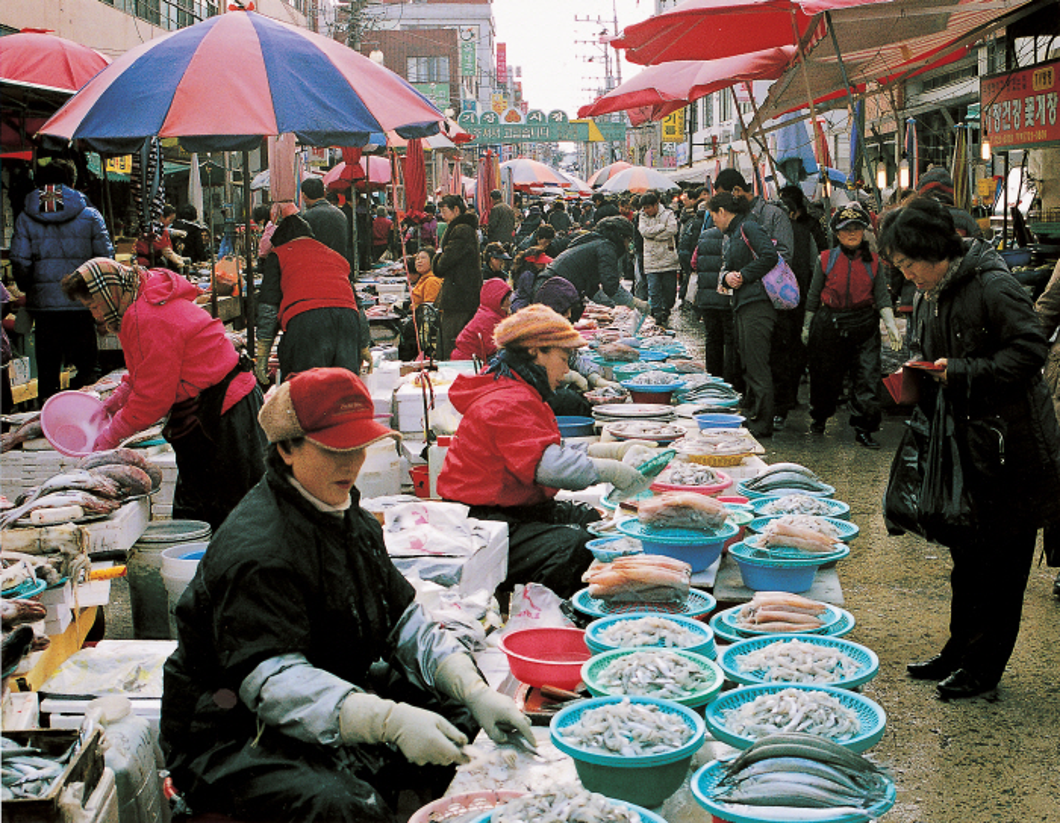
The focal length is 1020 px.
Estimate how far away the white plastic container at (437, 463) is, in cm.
570.7
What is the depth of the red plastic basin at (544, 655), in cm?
337.3
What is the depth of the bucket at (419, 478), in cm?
605.5
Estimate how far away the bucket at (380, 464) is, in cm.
632.4
